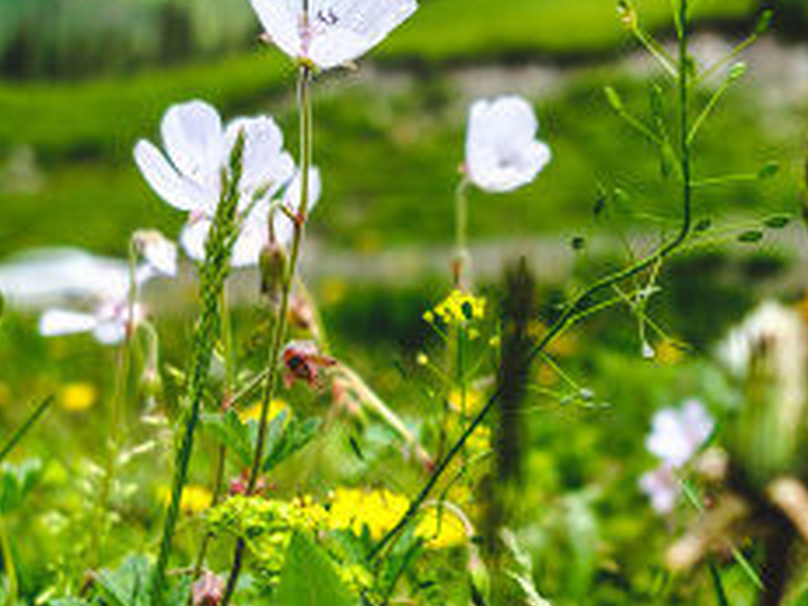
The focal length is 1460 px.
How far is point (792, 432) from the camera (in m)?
0.168
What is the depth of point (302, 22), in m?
0.255
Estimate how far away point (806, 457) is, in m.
0.168
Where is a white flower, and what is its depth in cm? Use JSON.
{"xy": [208, 166], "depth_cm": 28.0}
